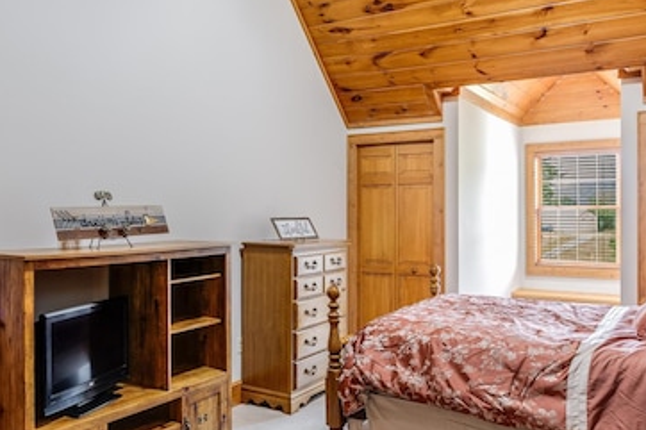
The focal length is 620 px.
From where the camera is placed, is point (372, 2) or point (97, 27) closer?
point (97, 27)

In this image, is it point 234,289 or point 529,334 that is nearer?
point 529,334

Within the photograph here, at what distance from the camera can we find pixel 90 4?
3.20 metres

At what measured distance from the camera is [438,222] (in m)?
5.41

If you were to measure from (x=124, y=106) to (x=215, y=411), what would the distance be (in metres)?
1.75

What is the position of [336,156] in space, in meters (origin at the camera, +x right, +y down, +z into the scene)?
(0.11, -0.52, 5.67)

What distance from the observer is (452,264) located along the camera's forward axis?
17.5ft

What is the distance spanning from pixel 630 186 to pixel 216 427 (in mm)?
3453

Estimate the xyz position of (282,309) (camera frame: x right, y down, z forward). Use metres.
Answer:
(-0.27, 0.63, 4.08)

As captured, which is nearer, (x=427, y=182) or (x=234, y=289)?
(x=234, y=289)

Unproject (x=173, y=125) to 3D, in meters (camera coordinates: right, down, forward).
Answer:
(-0.91, -0.53, 3.74)

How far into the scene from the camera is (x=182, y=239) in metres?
3.78

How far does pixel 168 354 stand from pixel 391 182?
10.3 feet

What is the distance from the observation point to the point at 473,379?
283cm

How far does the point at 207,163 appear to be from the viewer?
159 inches

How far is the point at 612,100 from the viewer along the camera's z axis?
654 centimetres

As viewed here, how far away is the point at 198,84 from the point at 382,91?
1988 mm

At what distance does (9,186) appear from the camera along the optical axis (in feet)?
9.05

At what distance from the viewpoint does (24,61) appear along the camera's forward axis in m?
2.85

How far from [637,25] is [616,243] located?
2.93 metres

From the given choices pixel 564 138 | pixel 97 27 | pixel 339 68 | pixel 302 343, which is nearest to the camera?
pixel 97 27

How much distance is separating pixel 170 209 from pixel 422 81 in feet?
8.32

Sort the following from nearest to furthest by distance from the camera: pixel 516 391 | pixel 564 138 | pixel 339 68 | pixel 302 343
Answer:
1. pixel 516 391
2. pixel 302 343
3. pixel 339 68
4. pixel 564 138
